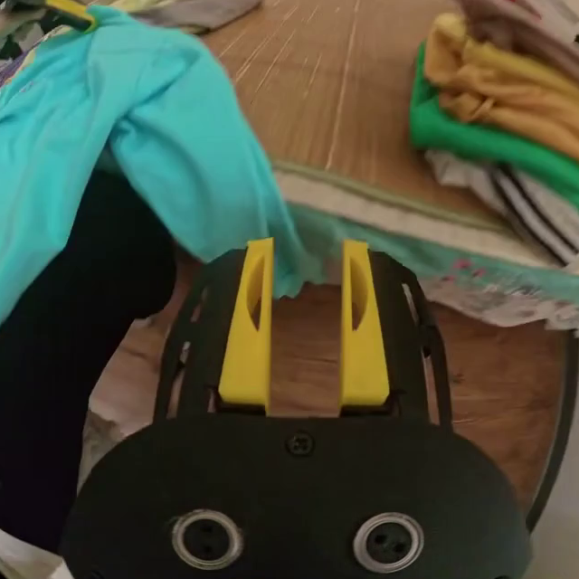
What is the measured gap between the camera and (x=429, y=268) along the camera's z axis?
0.292m

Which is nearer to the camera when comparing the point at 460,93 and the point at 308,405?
the point at 460,93

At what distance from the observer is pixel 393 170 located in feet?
0.827

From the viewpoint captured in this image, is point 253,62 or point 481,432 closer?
point 253,62

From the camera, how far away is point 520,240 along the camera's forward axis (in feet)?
0.811

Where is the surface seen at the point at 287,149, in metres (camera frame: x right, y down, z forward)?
(-0.003, -0.150, 0.245)

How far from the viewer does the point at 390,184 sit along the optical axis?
249 millimetres

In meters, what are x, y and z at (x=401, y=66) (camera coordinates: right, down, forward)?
(0.202, -0.386, 0.306)

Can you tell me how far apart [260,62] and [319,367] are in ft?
2.599

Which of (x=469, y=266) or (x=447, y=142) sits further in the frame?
(x=469, y=266)

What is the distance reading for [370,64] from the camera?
30.0 centimetres

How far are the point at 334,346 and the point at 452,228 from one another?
1.995 feet

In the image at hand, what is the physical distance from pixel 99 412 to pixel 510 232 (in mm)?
1267

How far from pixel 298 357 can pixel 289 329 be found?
9.3 cm

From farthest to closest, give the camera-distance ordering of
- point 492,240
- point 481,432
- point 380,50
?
1. point 481,432
2. point 380,50
3. point 492,240

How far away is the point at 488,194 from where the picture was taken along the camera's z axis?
0.235 meters

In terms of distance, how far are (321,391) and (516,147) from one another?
773 millimetres

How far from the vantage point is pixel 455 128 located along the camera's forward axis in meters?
0.189

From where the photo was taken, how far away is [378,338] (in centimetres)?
7.6

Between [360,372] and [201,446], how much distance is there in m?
0.045

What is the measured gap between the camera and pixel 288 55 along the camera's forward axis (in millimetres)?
294

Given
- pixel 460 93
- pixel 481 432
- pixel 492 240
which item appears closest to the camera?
pixel 460 93

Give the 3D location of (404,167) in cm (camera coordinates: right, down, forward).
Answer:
(13.6, -13.8, 25.4)
